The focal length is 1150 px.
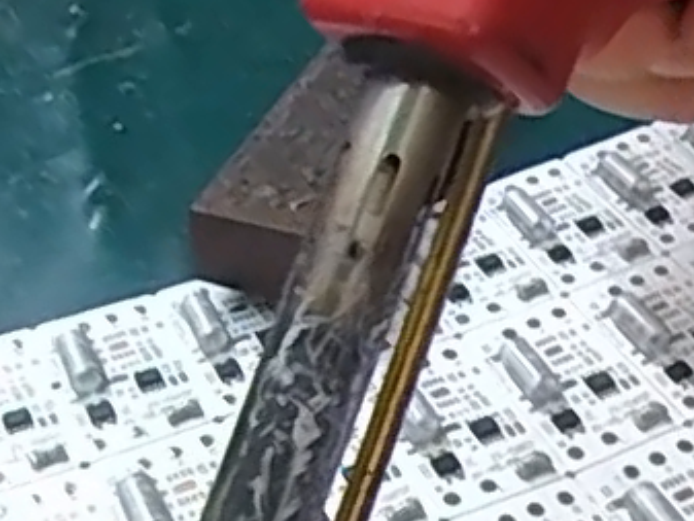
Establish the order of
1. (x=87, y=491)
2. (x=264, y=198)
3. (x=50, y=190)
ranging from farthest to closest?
1. (x=50, y=190)
2. (x=264, y=198)
3. (x=87, y=491)

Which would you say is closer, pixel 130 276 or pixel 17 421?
pixel 17 421

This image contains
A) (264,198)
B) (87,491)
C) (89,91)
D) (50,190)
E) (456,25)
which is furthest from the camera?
(89,91)

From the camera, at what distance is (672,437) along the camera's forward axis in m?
0.209

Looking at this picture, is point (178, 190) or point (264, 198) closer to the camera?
point (264, 198)

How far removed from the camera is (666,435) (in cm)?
20.9

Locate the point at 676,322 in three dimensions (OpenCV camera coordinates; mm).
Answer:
(66, 12, 231)

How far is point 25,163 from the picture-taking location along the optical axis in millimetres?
282

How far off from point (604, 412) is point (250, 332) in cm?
7.1

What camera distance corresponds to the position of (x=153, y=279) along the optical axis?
247 millimetres

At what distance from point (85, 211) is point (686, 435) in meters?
0.141

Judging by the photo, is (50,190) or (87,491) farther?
(50,190)

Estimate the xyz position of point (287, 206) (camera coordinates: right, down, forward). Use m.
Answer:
(-0.012, -0.010, 0.224)

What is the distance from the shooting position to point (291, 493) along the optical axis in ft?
0.424

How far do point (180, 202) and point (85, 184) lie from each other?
0.93 inches

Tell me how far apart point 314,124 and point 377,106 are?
114 mm

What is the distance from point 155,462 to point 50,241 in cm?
7.3

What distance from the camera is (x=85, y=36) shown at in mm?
331

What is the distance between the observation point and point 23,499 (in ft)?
0.656

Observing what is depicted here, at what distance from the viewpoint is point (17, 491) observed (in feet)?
0.661

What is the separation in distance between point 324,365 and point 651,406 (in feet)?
0.346

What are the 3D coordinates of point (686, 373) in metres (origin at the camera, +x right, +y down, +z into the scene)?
(0.065, 0.022, 0.220)

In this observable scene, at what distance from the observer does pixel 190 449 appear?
209 mm
